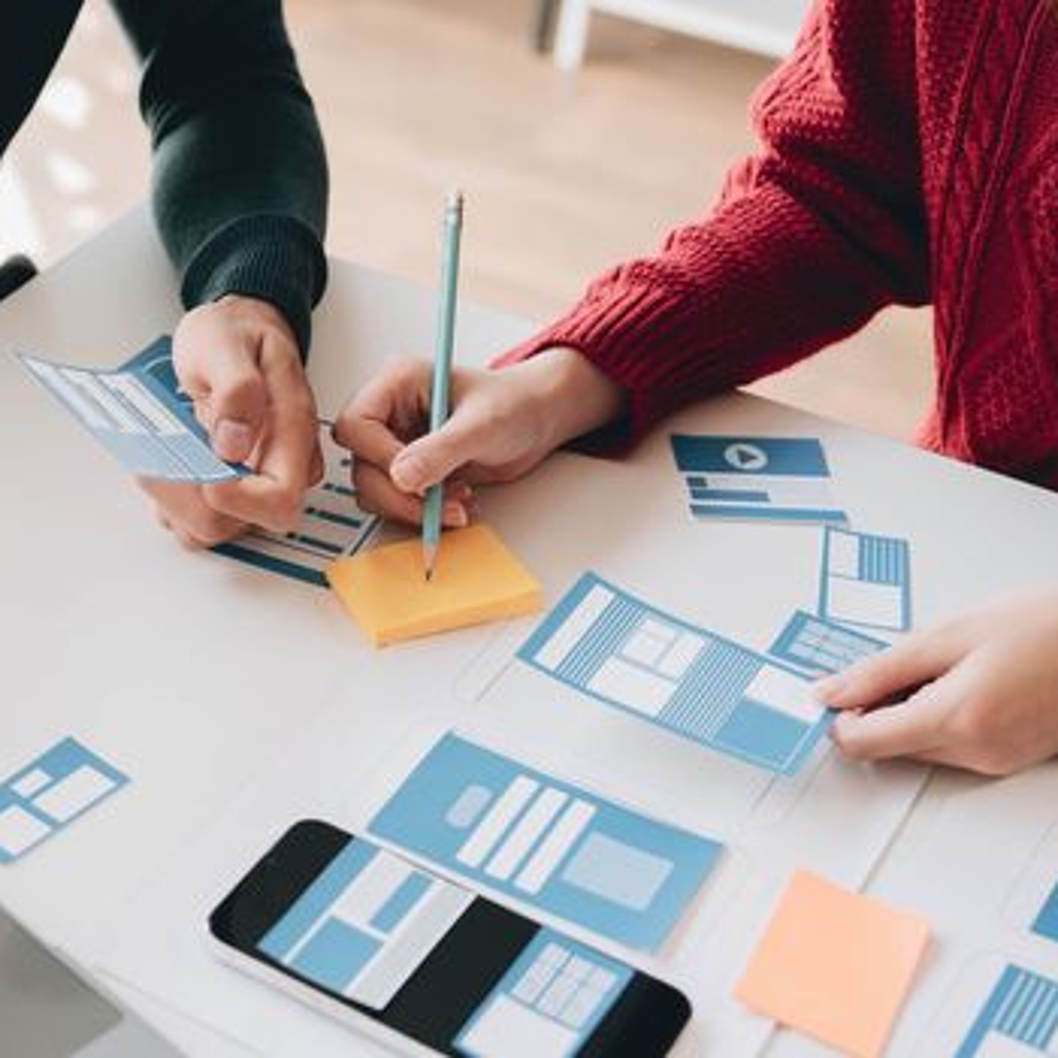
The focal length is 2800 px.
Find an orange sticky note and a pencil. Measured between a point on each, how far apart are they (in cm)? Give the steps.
Orange sticky note: pixel (442, 597), depth ~ 111.8 cm
Pencil: pixel (442, 373), depth ~ 114.2 cm
Gap in the image plane ~ 9.1 cm
Depth gap = 114.2 - 111.8 = 2.4 cm
Total distance = sqrt(gap in the image plane**2 + depth gap**2) = sqrt(9.1**2 + 2.4**2) = 9.4 cm
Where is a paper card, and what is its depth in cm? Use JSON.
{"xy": [548, 841], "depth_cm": 101.6}
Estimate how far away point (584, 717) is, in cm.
106.7
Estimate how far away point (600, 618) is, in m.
1.113
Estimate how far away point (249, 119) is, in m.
1.384
